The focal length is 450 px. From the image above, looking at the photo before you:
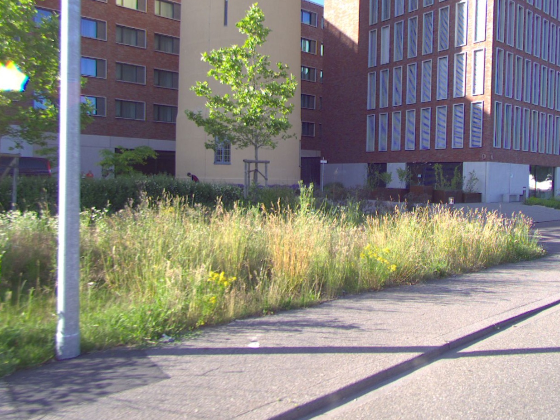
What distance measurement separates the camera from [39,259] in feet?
21.7

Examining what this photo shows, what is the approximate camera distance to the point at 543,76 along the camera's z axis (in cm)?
3211

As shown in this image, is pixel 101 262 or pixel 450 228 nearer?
pixel 101 262

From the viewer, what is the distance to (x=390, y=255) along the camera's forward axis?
700cm

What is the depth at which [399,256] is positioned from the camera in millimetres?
7063

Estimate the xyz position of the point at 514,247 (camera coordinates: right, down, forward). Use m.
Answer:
(5.00, 0.77, 9.40)

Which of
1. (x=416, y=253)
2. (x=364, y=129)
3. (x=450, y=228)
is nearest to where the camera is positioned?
(x=416, y=253)

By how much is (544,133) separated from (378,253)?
33.0 meters

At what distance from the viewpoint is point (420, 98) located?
3266 centimetres

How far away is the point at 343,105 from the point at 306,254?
34016mm

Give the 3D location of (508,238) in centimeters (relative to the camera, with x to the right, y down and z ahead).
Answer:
(485, 58, 935)

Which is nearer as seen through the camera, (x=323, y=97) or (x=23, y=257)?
(x=23, y=257)

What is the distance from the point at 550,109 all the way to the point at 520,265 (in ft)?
100.0

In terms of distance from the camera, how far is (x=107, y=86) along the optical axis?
37.4 m

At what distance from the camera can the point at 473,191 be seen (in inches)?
1104

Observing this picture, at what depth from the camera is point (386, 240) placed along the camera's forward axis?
24.6 ft

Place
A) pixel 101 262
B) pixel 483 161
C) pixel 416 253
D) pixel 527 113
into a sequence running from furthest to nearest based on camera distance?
pixel 527 113
pixel 483 161
pixel 416 253
pixel 101 262

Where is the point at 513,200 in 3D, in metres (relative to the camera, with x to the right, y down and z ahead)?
(15.36, -0.61, 28.84)

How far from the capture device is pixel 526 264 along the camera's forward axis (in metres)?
8.63

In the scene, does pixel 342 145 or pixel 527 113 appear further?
pixel 342 145

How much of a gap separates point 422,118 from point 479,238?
25.8 m

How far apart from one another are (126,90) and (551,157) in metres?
34.7

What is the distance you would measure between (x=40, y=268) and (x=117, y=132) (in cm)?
3393
